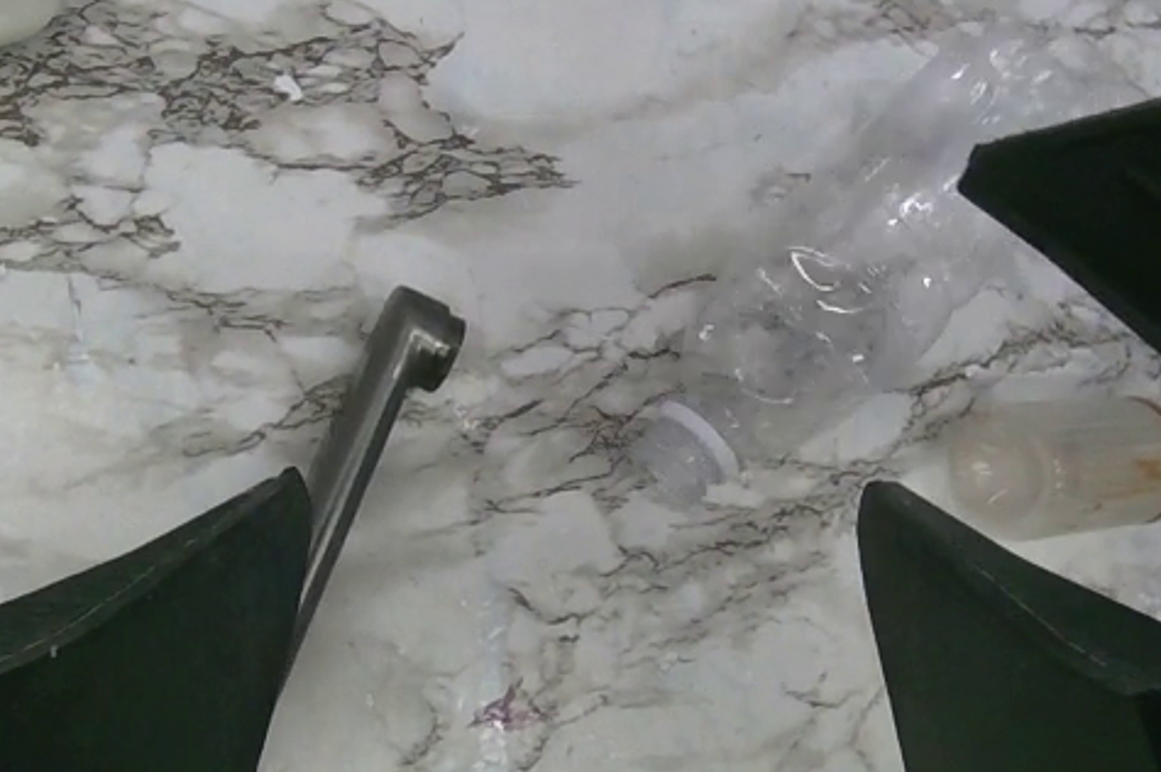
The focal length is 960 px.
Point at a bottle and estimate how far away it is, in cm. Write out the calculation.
Position in the image: (1040, 467)
Endpoints: (1108, 400), (1123, 523)
Size in pixels = √((1123 − 1108)² + (523 − 400)²) = 124 px
Actual size ≈ 4.8 cm
Depth = focal length × actual size / size in pixels = 960 × 4.8 / 124 = 37.2 cm
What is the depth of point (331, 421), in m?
0.275
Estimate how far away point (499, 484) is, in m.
0.299
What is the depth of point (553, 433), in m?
0.309
